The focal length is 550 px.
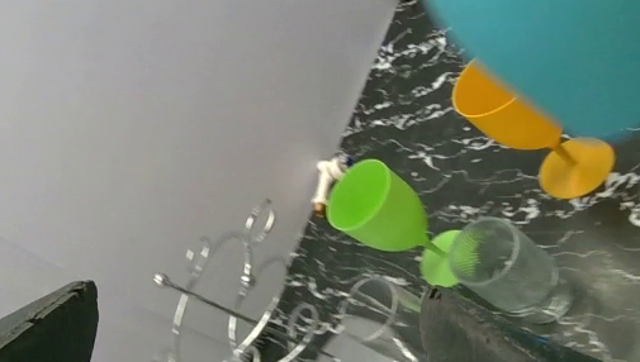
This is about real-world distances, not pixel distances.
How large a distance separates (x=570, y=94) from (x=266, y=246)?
69.8cm

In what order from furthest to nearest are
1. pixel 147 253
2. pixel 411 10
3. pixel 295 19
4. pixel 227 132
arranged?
pixel 411 10 → pixel 295 19 → pixel 227 132 → pixel 147 253

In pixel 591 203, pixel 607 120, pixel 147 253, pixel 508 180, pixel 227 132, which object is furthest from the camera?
pixel 227 132

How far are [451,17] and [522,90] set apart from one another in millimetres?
38

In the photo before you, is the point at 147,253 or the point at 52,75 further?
the point at 147,253

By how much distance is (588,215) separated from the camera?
0.57 metres

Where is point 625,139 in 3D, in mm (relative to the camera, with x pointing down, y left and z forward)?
(-40, -307, 589)

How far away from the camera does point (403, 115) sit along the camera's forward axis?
34.27 inches

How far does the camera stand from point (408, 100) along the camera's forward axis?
0.88 meters

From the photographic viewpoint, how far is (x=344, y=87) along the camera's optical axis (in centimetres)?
97.9

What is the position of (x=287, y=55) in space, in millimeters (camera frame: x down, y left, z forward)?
(-202, 56, 906)

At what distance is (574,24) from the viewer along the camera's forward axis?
0.19 m

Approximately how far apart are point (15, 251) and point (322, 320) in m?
0.42

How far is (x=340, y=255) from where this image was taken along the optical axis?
0.81 metres

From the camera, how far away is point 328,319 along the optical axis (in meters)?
0.76

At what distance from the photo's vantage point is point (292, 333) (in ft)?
2.62

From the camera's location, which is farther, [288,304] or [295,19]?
[295,19]

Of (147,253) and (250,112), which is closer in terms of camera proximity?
(147,253)

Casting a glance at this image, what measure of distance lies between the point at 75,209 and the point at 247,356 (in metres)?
0.35

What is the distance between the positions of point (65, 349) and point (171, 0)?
2.437 ft

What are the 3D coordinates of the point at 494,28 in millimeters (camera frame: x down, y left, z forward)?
(-51, -58, 196)

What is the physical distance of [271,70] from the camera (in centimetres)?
88.6

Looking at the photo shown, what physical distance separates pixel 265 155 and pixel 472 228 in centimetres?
42.9
